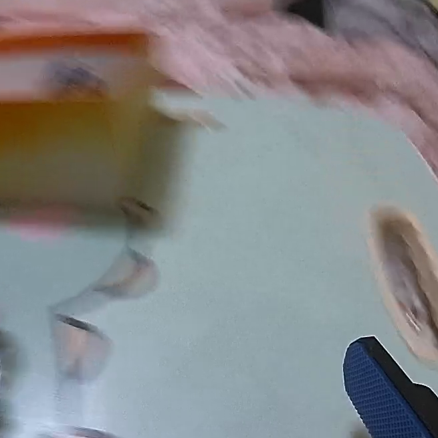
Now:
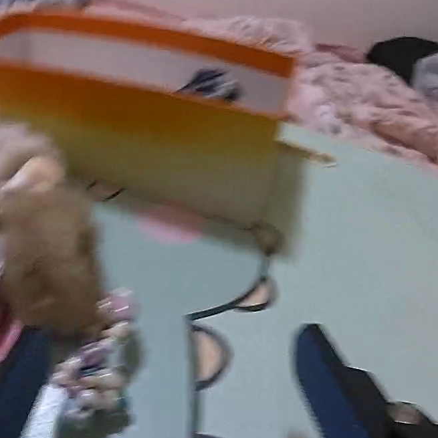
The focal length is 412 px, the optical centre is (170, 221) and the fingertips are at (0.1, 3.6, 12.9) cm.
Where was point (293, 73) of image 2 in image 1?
[152, 48]
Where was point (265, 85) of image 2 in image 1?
[117, 67]
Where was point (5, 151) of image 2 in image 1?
out of view
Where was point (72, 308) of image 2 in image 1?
out of view
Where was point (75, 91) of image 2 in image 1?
out of view
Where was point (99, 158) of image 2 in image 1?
out of view
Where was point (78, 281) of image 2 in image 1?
out of view
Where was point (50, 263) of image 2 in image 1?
out of view
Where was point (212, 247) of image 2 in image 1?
[82, 237]
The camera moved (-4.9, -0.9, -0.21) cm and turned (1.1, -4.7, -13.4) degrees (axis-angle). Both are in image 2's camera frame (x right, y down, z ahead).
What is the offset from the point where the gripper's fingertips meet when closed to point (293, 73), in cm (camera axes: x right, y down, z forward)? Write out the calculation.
Match in image 1: (152, 48)
Lens distortion: too large to triangulate
Estimated depth ≈ 27.6 cm
Right of the camera ≈ 8.9 cm
Down from the camera ≈ -10.7 cm
Offset = (right, down, depth) - fingertips = (8.9, -10.7, 27.6) - (0.1, 3.6, 12.9) = (8.8, -14.3, 14.7) cm
Between the fingers? no
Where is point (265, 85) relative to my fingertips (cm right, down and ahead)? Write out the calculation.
Match in image 1: (117, 67)
Lens distortion: too large to triangulate
Estimated depth ≈ 28.9 cm
Right of the camera ≈ 7.0 cm
Down from the camera ≈ -10.1 cm
Offset = (right, down, depth) - fingertips = (7.0, -10.1, 28.9) - (0.1, 3.6, 12.9) = (6.9, -13.7, 16.0) cm
Between the fingers? no
